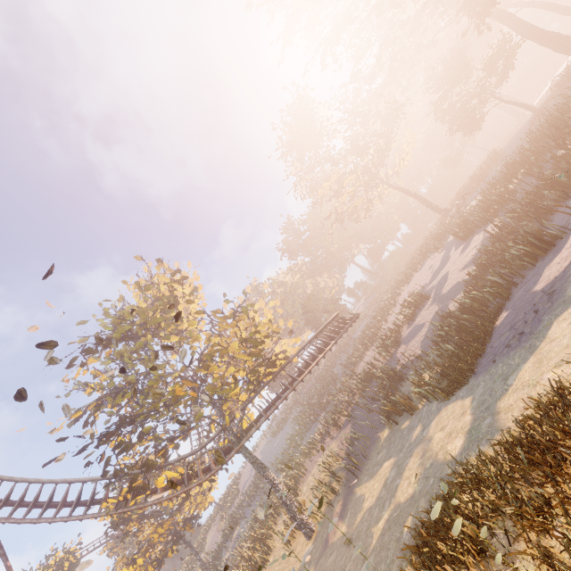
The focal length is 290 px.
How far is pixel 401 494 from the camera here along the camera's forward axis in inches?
373

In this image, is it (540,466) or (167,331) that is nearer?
(540,466)

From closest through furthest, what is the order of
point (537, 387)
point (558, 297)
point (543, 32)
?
point (537, 387)
point (558, 297)
point (543, 32)

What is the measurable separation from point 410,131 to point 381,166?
8.53 metres

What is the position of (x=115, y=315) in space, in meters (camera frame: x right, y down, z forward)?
(-11.78, 2.07, 19.78)

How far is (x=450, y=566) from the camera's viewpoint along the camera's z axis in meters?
4.77

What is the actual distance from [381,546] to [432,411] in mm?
5614

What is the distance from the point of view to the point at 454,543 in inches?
213

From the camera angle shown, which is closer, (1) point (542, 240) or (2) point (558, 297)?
(2) point (558, 297)

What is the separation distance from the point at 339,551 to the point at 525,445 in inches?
426

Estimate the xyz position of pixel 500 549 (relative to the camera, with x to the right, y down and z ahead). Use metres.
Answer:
(3.40, 4.16, 4.50)

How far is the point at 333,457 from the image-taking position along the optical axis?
20.1 metres

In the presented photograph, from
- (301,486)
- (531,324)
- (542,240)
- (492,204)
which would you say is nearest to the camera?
(531,324)

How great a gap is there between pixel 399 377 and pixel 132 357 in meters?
16.6

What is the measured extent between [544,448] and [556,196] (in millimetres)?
14705

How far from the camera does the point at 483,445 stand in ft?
22.5

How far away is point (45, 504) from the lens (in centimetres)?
1825

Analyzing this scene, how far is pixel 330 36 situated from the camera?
31984 mm

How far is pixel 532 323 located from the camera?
28.4ft

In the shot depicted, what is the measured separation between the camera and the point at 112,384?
18.0 meters

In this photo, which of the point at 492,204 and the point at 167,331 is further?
the point at 492,204

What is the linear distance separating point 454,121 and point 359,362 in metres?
32.9

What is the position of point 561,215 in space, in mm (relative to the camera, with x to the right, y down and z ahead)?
(12702, -3222, 13133)
